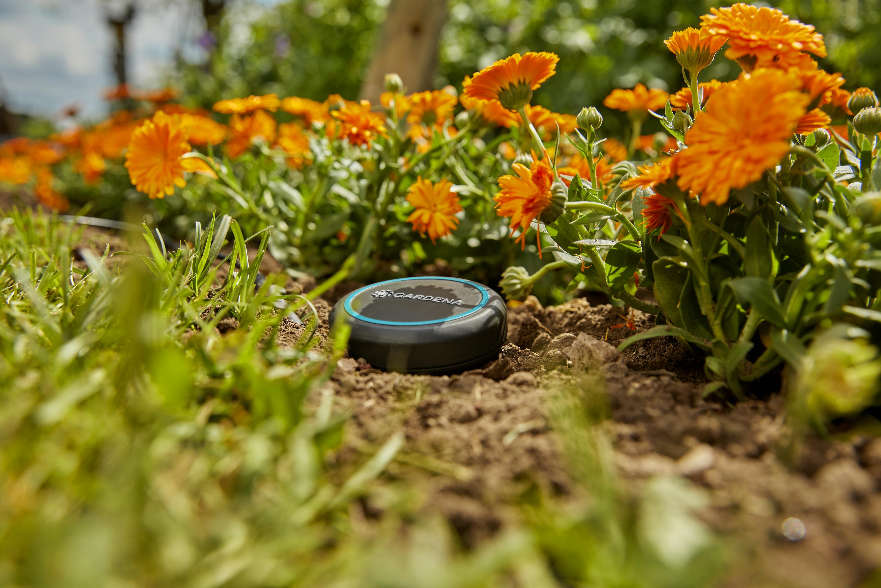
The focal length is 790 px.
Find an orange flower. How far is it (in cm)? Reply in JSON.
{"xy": [741, 133], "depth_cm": 28.7}
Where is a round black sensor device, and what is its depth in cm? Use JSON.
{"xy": [424, 323], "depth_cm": 38.2}
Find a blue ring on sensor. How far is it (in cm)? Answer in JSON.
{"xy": [415, 323], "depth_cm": 38.2}
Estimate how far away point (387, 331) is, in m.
0.378
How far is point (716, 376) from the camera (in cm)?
33.5
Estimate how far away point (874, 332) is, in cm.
31.0
